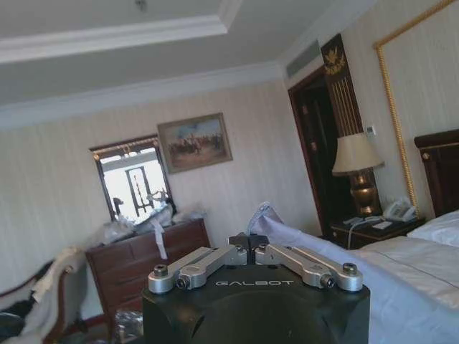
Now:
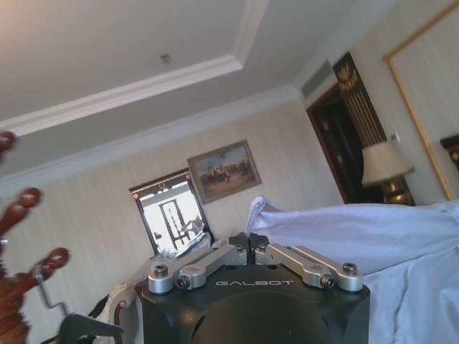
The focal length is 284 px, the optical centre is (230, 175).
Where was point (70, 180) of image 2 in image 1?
[22, 131]
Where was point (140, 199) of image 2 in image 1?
[102, 161]
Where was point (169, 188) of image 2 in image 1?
[135, 153]
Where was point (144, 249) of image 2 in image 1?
[100, 214]
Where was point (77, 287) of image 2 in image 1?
[21, 247]
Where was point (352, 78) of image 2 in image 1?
[339, 63]
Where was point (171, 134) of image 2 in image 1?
[143, 95]
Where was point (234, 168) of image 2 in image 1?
[206, 140]
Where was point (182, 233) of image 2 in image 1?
[146, 202]
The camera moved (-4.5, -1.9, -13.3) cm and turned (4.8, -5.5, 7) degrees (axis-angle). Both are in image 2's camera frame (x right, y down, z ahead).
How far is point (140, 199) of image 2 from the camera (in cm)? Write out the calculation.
In image 1: (102, 161)
Lens distortion: small
Without the rotation = (102, 161) rotated by (-4.8, 5.5, -7) degrees = (134, 198)
Disparity in x = 134 - 140 = -6 px, too small to triangulate
Depth ≈ 339.2 cm
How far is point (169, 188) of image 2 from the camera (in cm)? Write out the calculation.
In image 1: (135, 153)
Lens distortion: small
Without the rotation = (135, 153) rotated by (-4.8, 5.5, -7) degrees = (164, 187)
Disparity in x = 164 - 169 = -5 px, too small to triangulate
Depth ≈ 346.5 cm
